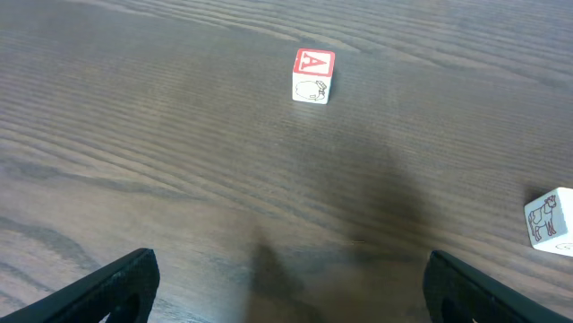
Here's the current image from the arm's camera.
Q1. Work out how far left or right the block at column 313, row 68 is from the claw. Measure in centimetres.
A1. Looks like 2.0 cm to the right.

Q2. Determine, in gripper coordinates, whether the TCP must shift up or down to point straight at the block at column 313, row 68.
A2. Go up.

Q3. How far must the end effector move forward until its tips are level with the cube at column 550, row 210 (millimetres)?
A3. It's 72 mm.

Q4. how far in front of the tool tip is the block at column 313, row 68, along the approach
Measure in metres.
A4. 0.164 m along the approach axis.

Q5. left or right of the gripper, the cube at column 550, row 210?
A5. Right for the cube at column 550, row 210.

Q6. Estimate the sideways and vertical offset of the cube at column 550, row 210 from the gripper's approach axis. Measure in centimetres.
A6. You'd move 15.8 cm to the right and 3.0 cm down.

